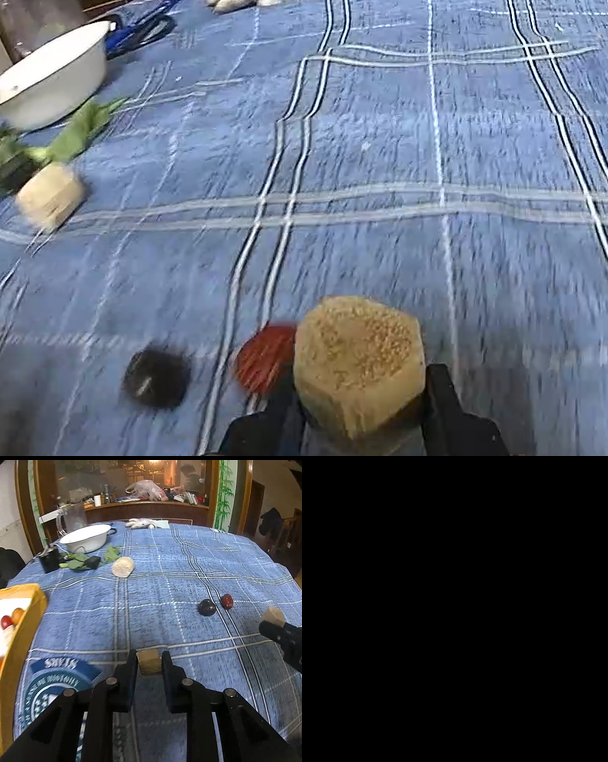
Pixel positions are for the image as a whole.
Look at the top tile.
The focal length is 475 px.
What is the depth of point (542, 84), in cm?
24.3
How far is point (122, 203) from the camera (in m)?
0.23
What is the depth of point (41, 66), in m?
0.35
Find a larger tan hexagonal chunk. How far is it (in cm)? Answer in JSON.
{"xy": [359, 381], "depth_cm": 8.9}
